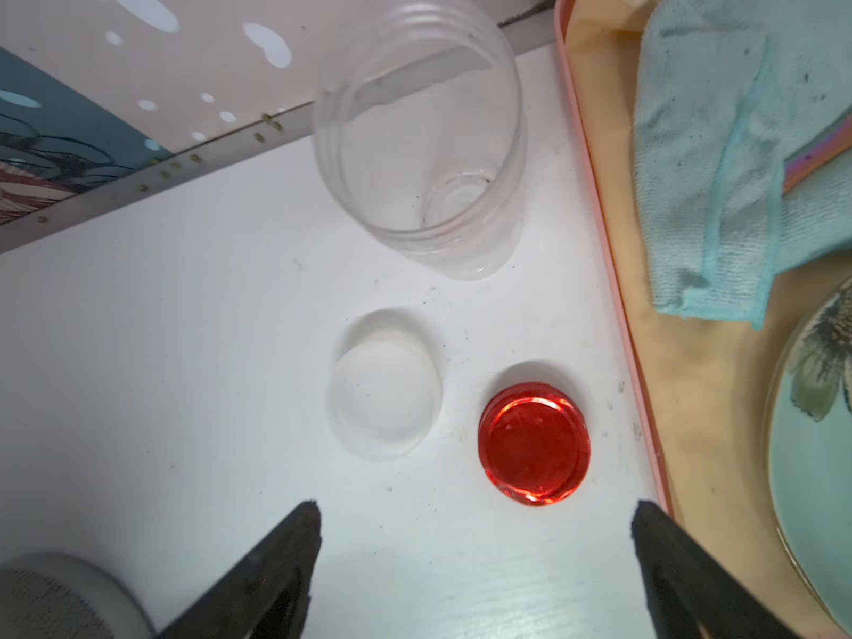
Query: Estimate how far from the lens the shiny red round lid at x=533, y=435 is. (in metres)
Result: 0.20 metres.
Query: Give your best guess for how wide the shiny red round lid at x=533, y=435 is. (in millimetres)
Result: 61 millimetres.
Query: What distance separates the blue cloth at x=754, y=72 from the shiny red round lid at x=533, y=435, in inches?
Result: 8 inches.
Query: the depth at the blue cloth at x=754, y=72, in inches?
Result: 6 inches.
